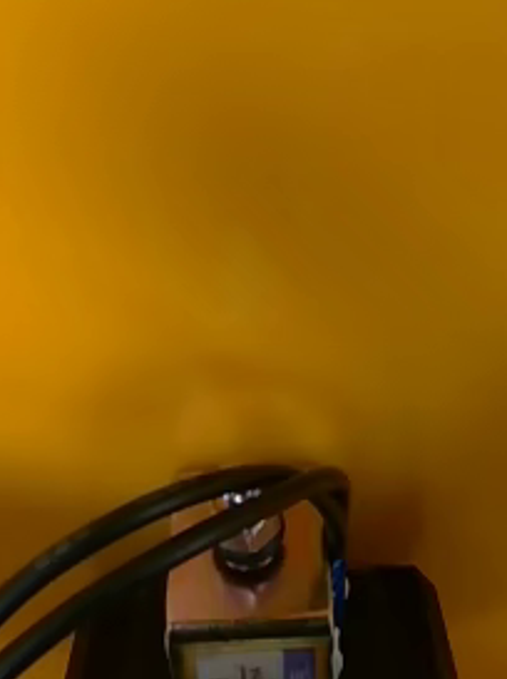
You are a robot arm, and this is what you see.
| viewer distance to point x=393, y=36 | 2.3 inches. |
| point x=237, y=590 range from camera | 3.6 inches. |
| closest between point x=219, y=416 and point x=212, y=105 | Point x=212, y=105. |
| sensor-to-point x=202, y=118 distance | 2.4 inches. |
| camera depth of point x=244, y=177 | 2.6 inches. |
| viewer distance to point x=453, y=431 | 3.5 inches. |
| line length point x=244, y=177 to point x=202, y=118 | 0.2 inches. |
